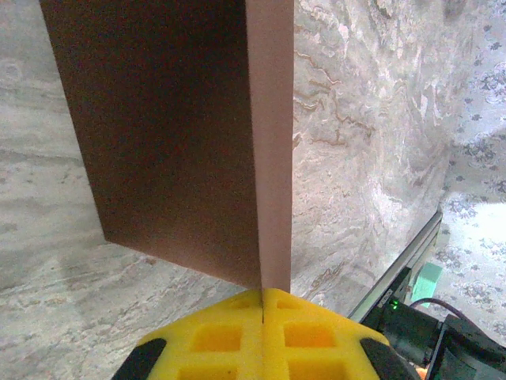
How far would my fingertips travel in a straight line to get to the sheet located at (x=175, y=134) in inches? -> From the fingertips, the distance to the sheet located at (x=175, y=134) comes to 2.2 in.
